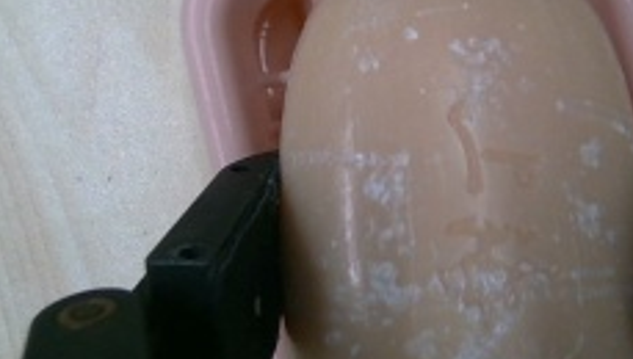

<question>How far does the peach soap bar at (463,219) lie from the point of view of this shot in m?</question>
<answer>0.069 metres</answer>
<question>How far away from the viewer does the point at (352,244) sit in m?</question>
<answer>0.073 metres</answer>
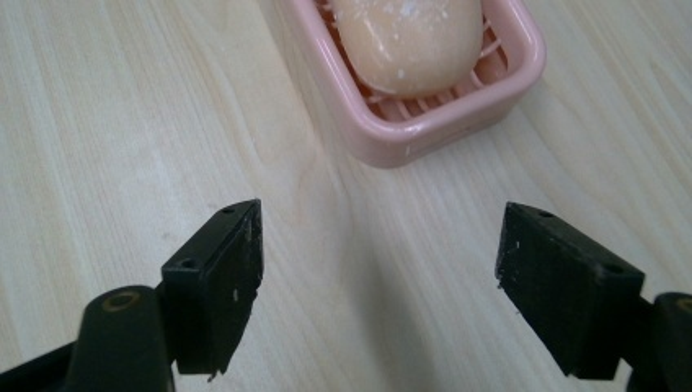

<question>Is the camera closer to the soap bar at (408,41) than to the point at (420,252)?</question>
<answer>yep</answer>
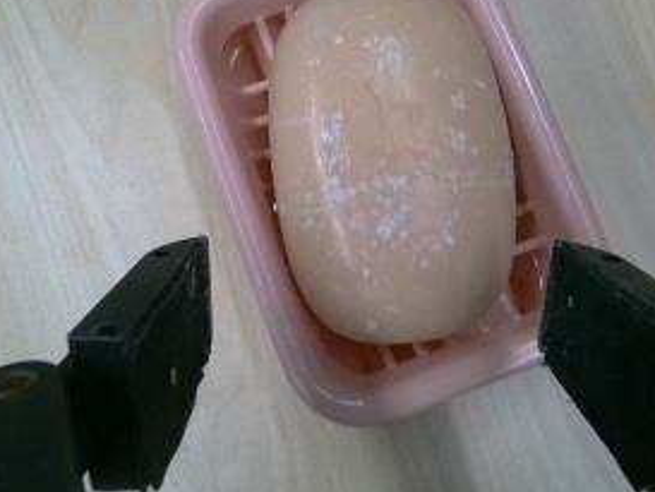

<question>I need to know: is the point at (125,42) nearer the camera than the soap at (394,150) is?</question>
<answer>nope</answer>
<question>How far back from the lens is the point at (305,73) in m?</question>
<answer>0.122 metres</answer>
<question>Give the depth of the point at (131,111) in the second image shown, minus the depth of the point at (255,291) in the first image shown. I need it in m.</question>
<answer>0.092 metres</answer>
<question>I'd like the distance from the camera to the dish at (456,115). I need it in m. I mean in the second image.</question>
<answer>0.134 metres</answer>
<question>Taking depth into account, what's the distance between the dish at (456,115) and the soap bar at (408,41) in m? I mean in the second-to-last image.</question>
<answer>0.032 metres</answer>
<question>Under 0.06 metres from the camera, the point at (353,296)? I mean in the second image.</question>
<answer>nope</answer>
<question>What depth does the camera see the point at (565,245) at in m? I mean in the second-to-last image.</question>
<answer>0.072 metres</answer>
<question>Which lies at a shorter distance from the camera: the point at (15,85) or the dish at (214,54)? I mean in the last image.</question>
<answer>the dish at (214,54)</answer>
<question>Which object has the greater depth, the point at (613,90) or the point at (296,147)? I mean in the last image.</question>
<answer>the point at (613,90)</answer>
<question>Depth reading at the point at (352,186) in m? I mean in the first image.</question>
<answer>0.073 metres</answer>
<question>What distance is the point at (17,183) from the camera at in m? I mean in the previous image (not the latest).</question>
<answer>0.163 metres</answer>
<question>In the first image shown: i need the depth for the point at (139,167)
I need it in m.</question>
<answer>0.143 metres</answer>
